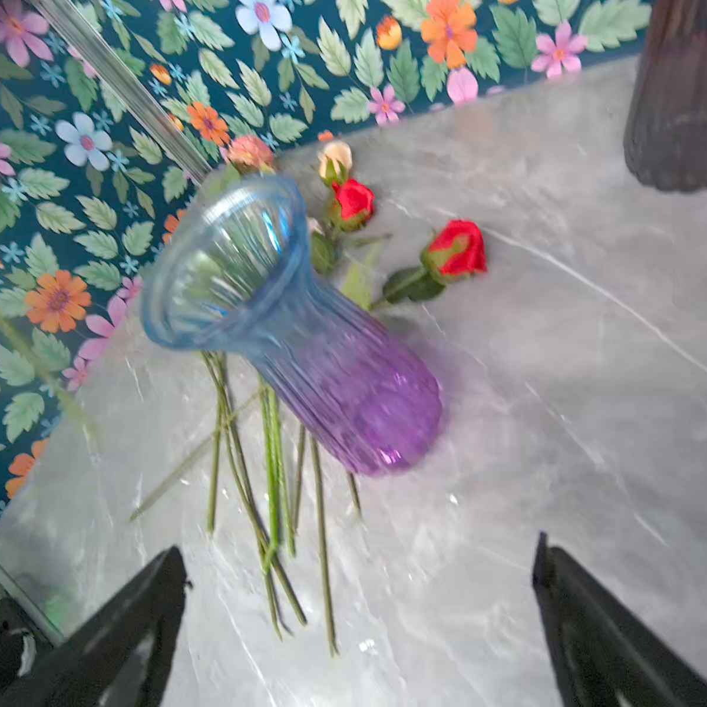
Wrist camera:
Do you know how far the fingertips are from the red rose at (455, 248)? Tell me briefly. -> The gap between the jaw tips and the red rose at (455, 248) is about 12.2 inches.
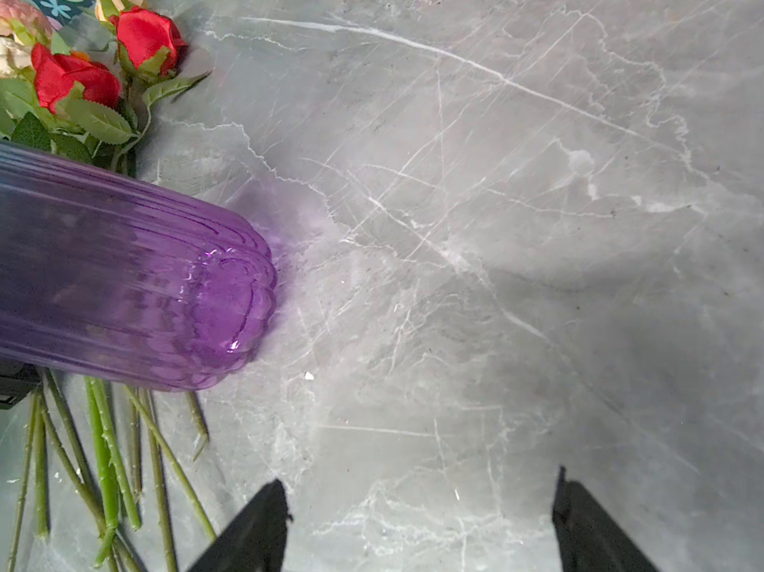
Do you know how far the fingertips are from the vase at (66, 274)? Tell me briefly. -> The gap between the jaw tips and the vase at (66, 274) is about 6.6 inches.
